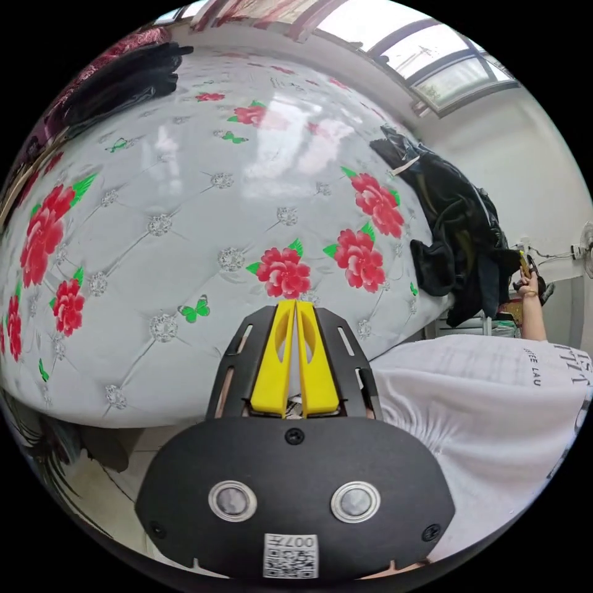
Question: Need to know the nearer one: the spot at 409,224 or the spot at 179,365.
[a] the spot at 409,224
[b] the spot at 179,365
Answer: b

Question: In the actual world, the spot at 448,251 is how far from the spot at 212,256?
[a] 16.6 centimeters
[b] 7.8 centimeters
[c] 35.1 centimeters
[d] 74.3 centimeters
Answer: d

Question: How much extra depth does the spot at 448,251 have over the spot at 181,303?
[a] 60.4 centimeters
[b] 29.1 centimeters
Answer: b

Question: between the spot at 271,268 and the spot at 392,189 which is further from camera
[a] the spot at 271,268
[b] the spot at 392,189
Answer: b

